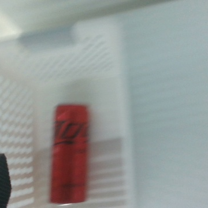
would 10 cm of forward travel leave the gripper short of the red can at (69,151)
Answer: Yes.
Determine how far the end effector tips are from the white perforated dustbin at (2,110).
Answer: 27.0 cm.
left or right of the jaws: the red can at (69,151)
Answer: Left.
